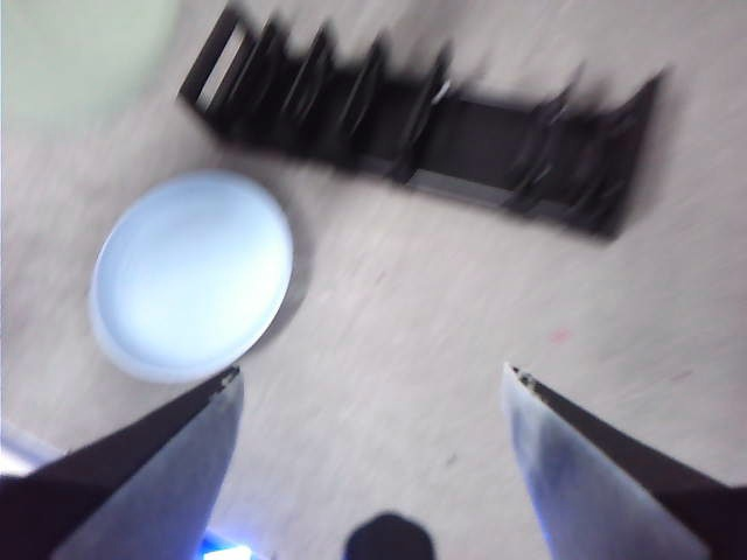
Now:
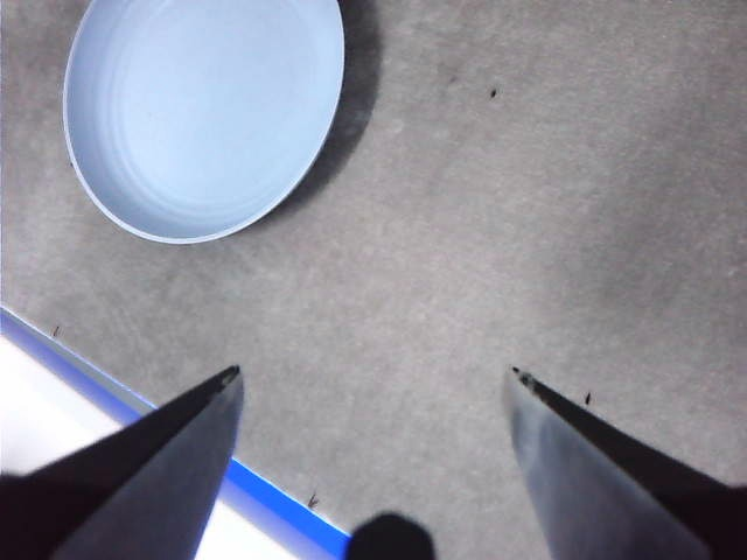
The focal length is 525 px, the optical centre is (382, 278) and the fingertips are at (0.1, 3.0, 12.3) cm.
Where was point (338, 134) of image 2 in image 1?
[287, 302]
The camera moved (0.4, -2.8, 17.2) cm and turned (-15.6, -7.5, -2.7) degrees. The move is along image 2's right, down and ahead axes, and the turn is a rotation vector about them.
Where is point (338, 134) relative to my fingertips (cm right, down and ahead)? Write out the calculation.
Same point in image 1: (287, 302)
Lens distortion: small
Without the rotation = (287, 302) rotated by (15.6, 7.5, 2.7) degrees = (358, 155)
Parallax in y = 155 - 134 = 21 px
Pixels from centre = 155 - 278 = -123 px
Depth = (focal length × move down - pixels from centre × move ahead) / parallax = (525 × (-2.8) - (-123) × 17.2) / 21 = (-1470 - (-2115.6)) / 21 = 645.6 / 21 = 30.7 cm
Right of the camera = (x - centre x) × depth / focal length = (338 - 382) × 30.7 / 525 = -2.6 cm
Down from the camera = (y - centre y) × depth / focal length = (134 - 278) × 30.7 / 525 = -8.4 cm
From the fingertips = (right, down, depth) - fingertips = (-2.6, -8.4, 30.7) - (0.1, 3.0, 12.3) = (-2.7, -11.4, 18.4) cm
Between the fingers? no
